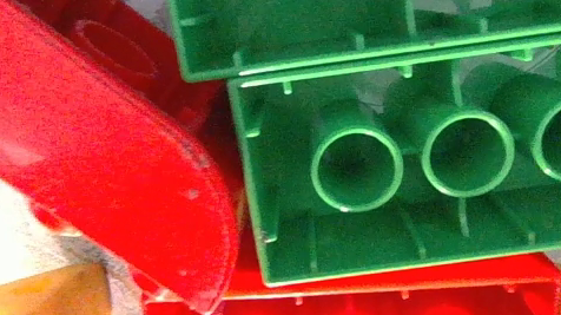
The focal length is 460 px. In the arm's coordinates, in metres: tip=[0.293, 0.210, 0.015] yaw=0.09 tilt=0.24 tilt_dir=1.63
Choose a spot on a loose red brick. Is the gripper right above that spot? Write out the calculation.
Loose red brick: pixel (394, 309)
Where the gripper would land: (306, 283)
Offset right in the picture ~ 0.014 m
Offset up in the picture ~ 0.005 m, after correcting for the viewing angle (in raw pixels, the point is below the landing spot)
Picture right, in the arm's axes = (cos(yaw), sin(yaw)) = (cos(0.09), sin(0.09)) = (0.996, 0.090)
Picture up, in the arm's axes = (-sin(yaw), cos(yaw)) = (-0.090, 0.996)
Move = offset right * picture right + offset up * picture up = 0.014 * (0.996, 0.090) + 0.005 * (-0.090, 0.996) = (0.013, 0.006) m
Goal = tip + move = (0.293, 0.210) + (0.013, 0.006) = (0.306, 0.216) m
Length of the move = sqrt(0.013**2 + 0.006**2) = 0.014 m
Lined up (within 0.02 m)? 0.014 < 0.02, so yes
